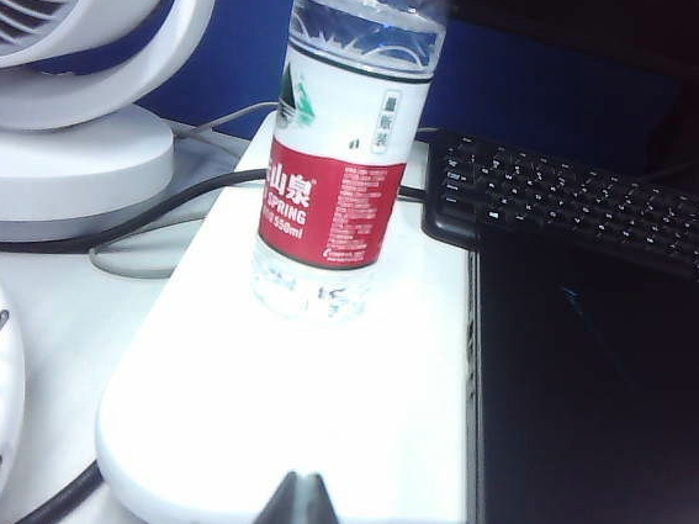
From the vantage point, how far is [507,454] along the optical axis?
0.667ft

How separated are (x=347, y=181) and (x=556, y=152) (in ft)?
1.39

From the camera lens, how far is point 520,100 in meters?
0.56

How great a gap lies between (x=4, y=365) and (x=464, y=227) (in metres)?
0.28

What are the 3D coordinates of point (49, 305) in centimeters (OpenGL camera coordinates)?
(-16.6, -2.4, -31.5)

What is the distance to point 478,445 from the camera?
0.684ft

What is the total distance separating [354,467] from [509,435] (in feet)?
0.20

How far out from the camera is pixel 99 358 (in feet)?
0.95

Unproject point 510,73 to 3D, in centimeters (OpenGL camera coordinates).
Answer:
(15.8, 18.5, -54.5)

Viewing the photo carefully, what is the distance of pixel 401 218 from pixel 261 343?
182mm

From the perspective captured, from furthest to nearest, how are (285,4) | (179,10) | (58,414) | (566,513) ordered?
(285,4), (179,10), (58,414), (566,513)

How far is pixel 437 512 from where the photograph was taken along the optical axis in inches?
7.78

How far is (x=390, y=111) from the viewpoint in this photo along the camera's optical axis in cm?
21.6

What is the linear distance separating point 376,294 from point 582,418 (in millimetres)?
122

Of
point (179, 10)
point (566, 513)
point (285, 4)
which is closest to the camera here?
point (566, 513)

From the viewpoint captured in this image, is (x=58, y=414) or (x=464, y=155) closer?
(x=58, y=414)

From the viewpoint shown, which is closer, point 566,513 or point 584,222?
point 566,513

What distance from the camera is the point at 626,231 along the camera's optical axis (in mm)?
416

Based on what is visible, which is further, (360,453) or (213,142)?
(213,142)

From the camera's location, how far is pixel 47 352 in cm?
28.6

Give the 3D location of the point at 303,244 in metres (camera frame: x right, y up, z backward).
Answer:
(-0.020, 0.008, -0.244)

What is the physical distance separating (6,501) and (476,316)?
0.701 feet

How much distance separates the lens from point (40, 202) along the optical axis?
0.33 metres
